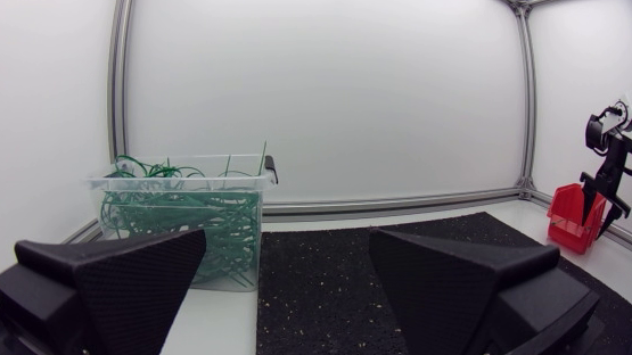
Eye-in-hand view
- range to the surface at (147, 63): 49.4 cm
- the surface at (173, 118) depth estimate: 54.5 cm
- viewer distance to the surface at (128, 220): 27.3 cm
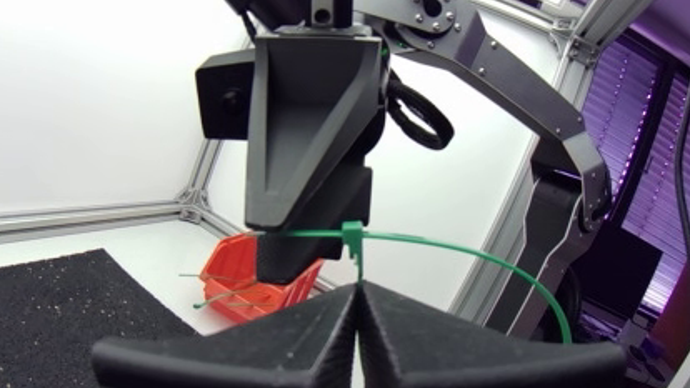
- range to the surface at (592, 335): 135.4 cm
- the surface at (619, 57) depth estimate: 205.6 cm
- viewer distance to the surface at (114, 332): 41.8 cm
